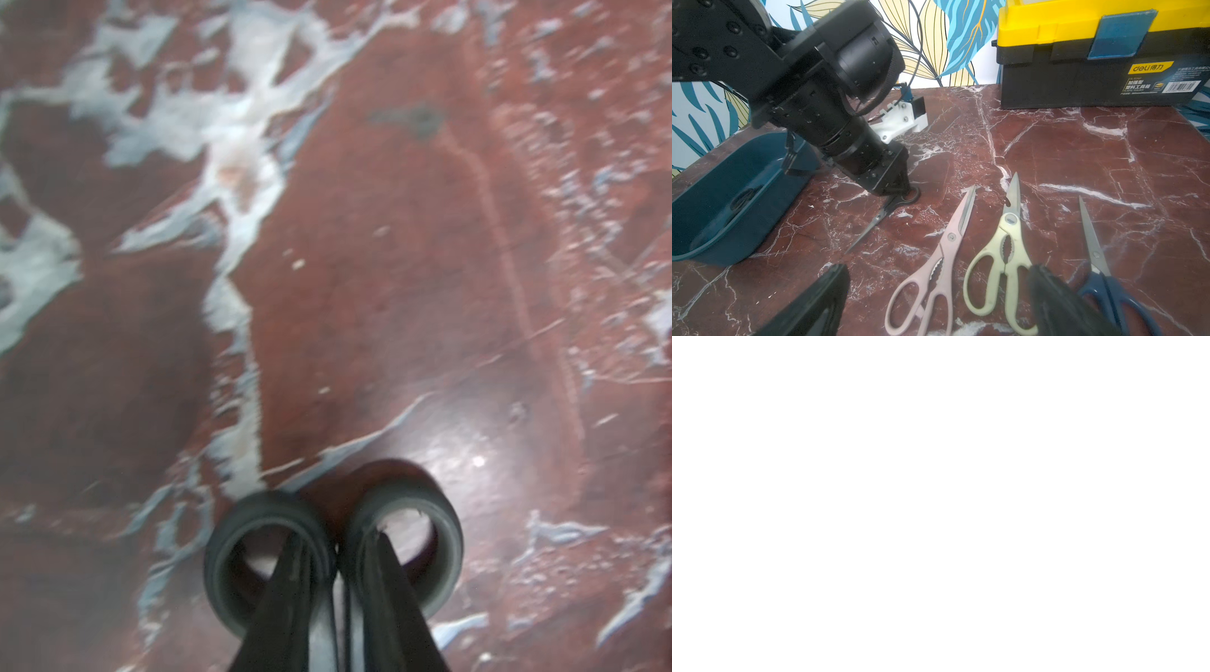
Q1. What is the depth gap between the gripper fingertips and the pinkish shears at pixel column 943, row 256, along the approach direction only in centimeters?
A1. 10.7 cm

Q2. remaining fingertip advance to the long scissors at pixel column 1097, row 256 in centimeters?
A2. 9.0 cm

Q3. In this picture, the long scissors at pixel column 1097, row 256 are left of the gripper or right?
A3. right

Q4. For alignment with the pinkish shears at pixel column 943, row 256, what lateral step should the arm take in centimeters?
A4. 0.8 cm to the right

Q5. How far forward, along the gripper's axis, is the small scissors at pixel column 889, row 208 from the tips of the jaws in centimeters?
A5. 18.8 cm

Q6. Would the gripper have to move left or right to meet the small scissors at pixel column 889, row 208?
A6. left

